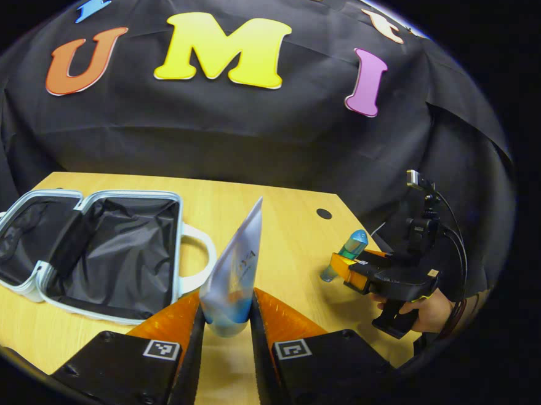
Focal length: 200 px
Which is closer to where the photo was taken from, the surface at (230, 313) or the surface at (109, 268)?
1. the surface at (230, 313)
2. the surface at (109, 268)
1
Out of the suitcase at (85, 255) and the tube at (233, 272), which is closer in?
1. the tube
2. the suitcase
1
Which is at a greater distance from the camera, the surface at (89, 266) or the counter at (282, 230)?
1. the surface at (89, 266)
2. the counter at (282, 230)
2
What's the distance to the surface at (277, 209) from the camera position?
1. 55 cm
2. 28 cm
1
